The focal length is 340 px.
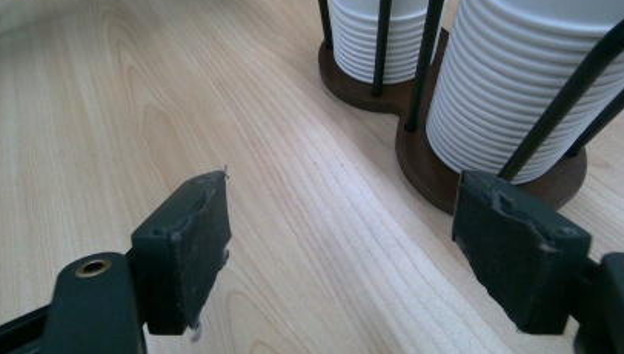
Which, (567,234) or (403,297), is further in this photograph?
(403,297)

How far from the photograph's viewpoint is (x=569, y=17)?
4.18 inches

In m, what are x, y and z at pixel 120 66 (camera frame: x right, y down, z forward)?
(-0.174, -0.100, 0.302)

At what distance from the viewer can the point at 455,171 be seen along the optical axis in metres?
0.192

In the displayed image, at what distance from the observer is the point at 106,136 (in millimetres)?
256

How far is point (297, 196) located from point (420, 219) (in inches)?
2.93

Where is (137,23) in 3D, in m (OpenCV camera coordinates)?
(-0.178, -0.156, 0.338)

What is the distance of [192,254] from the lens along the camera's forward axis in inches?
2.86

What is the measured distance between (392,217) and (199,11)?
291mm

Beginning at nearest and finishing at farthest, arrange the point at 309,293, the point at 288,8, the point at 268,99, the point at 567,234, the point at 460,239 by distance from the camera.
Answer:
the point at 567,234 < the point at 460,239 < the point at 309,293 < the point at 268,99 < the point at 288,8

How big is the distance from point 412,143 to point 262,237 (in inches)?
4.26

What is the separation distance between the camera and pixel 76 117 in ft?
0.891

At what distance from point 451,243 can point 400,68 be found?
0.119 metres

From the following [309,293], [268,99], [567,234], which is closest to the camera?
[567,234]

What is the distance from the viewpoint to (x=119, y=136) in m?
0.255

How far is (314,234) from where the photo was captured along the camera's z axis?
0.194 meters

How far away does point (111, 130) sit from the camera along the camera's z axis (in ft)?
0.852

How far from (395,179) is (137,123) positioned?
200mm

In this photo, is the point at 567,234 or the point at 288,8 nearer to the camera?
the point at 567,234

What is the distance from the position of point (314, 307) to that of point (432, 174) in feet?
0.326

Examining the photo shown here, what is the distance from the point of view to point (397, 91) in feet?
0.758

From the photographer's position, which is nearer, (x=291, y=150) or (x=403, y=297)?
(x=403, y=297)

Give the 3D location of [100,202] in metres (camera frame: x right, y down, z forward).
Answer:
(-0.142, 0.017, 0.224)
